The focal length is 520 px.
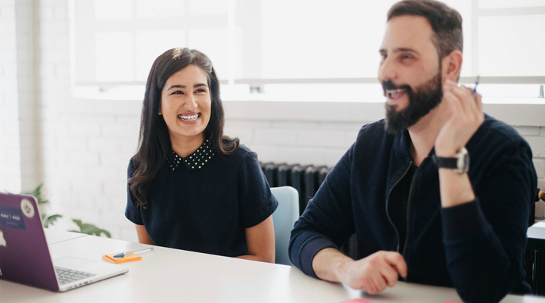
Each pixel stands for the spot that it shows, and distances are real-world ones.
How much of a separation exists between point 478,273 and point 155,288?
71cm

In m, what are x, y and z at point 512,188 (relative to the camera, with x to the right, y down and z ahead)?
(0.51, 0.08, 1.10)

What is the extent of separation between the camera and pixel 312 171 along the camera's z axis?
2.45 meters

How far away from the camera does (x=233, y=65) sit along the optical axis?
2.80 m

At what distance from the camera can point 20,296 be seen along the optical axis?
1.18m

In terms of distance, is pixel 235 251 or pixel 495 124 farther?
pixel 235 251

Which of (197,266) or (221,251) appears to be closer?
(197,266)

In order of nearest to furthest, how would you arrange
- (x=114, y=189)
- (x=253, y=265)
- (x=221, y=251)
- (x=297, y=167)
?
(x=253, y=265)
(x=221, y=251)
(x=297, y=167)
(x=114, y=189)

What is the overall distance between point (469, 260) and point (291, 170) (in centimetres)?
154

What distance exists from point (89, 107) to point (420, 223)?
255 centimetres

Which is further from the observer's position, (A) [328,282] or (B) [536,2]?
(B) [536,2]

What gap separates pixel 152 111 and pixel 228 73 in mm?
988

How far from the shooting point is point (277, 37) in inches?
104

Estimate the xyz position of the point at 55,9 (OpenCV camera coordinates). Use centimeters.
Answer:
(-141, -92, 334)

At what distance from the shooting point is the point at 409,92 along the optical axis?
1268mm

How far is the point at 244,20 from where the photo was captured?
2.73 metres

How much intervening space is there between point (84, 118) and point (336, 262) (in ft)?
8.39

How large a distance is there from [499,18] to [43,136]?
290 centimetres

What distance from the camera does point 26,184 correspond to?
3504 mm

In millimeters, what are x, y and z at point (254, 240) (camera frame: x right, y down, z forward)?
(-61, 305, 1769)

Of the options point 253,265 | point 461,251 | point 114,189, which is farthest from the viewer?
point 114,189

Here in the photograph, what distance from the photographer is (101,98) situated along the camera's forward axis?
3270mm

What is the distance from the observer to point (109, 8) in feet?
10.5
